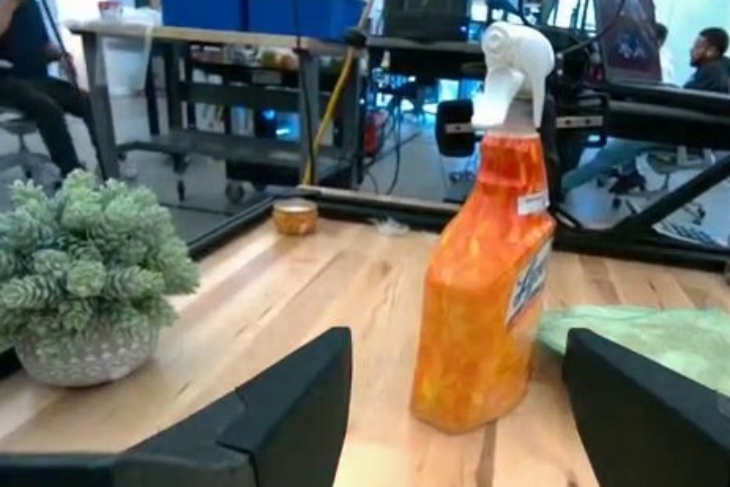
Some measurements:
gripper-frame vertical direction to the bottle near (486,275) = down
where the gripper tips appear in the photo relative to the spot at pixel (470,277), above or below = below
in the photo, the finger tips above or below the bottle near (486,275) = below
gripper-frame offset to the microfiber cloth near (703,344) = 10.0 inches right, then 6.9 inches down, then 12.7 inches forward
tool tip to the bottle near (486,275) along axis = 8.8 inches
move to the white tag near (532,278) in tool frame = 2.8 inches right, then 3.2 inches down, then 10.0 inches forward
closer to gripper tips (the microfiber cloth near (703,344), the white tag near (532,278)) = the white tag
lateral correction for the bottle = 1.3 inches right
